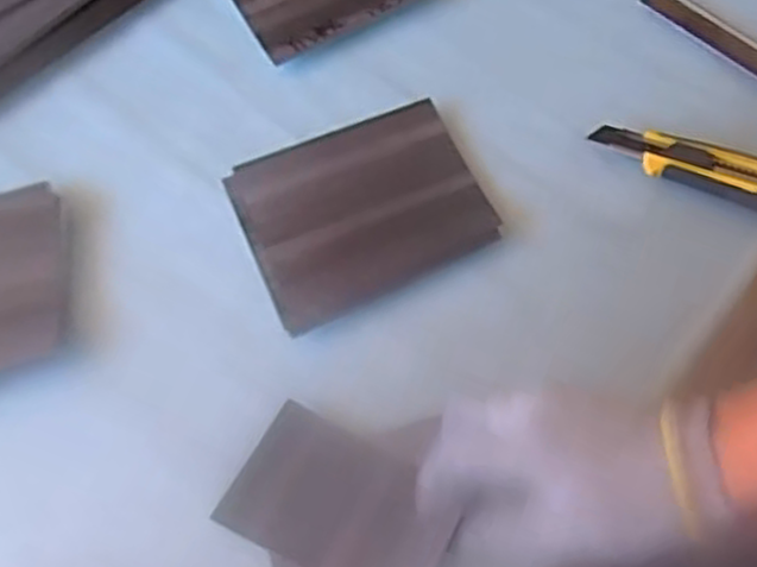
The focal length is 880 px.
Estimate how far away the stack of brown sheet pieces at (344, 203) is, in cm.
57.6
